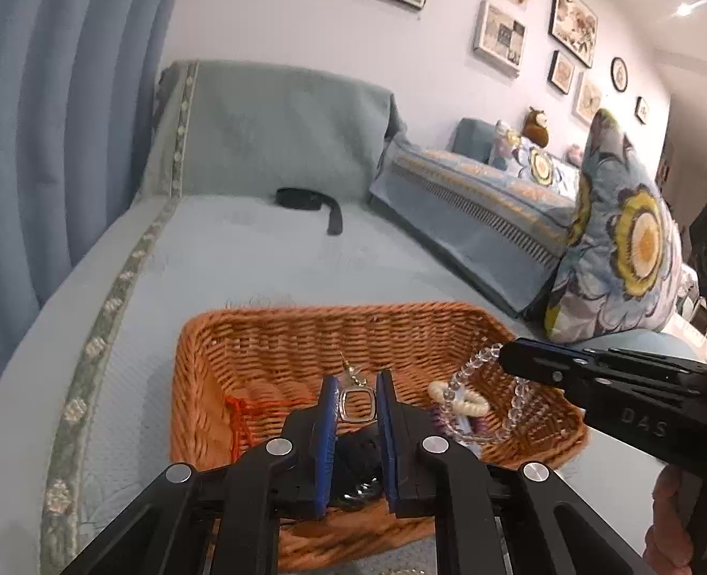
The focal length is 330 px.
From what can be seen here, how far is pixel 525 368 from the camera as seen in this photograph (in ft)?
0.506

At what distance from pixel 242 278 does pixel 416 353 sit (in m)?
0.267

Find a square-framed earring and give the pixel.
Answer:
(356, 404)

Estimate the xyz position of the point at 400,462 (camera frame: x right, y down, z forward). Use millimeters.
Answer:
(11, 43, 72)

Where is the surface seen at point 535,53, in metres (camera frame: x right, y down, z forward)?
(0.949, -1.259, 1.199)

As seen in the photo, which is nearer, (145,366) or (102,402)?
(102,402)

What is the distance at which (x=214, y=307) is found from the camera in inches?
14.23

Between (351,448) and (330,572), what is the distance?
0.088 metres

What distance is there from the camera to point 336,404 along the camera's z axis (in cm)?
10.3

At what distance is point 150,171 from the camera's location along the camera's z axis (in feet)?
2.627

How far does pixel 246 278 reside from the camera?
442 mm

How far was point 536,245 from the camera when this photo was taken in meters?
0.528

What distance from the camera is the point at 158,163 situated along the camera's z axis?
0.807 m

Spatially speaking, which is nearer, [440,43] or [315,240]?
[315,240]

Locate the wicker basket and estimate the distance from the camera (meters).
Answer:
(306, 326), 0.269 meters

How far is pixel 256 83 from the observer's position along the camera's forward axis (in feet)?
2.819

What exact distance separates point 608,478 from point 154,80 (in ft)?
4.680

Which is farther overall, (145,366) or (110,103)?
(110,103)

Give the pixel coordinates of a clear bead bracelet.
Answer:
[517, 403]

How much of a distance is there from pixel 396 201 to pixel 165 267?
70.6 centimetres
